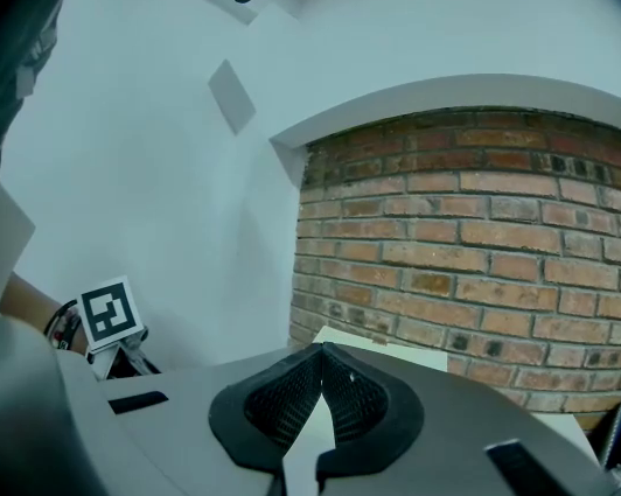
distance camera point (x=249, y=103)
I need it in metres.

Estimated at 0.463 metres.

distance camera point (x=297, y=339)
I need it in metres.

Estimated at 0.569 metres.

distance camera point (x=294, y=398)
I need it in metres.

Estimated at 0.074 metres.

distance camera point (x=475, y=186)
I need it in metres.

Estimated at 0.283 metres.

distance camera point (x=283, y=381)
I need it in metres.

Estimated at 0.068 metres.

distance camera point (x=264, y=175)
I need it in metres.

Estimated at 0.525 metres.

